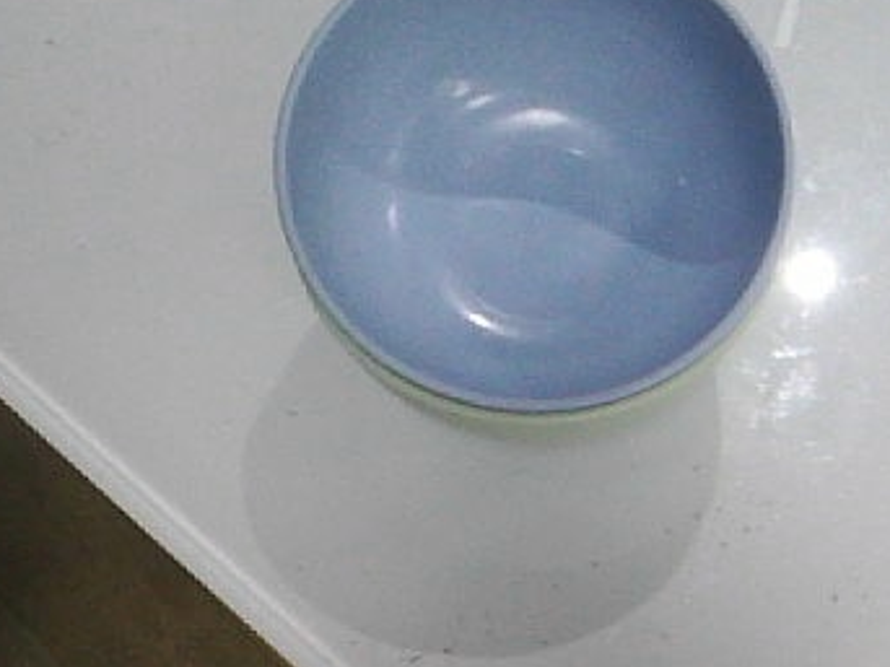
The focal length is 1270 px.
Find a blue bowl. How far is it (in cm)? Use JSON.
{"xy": [533, 123], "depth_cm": 39.4}
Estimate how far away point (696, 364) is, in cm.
32.7
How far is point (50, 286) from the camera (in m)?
0.407
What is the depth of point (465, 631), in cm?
36.3
